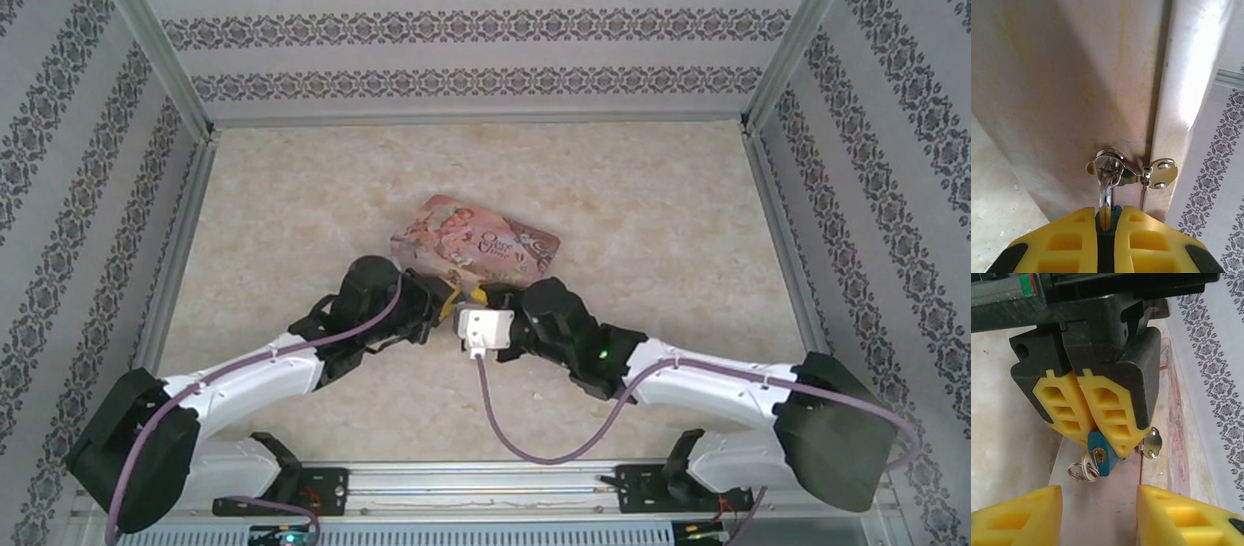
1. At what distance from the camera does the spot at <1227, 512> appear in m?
Approx. 0.069m.
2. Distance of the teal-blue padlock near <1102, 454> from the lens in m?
Approx. 0.117m.
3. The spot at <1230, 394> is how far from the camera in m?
Approx. 0.581m.
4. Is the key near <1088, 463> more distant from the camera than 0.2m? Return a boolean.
False
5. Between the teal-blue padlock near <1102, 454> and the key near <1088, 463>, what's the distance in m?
Approx. 0.010m.
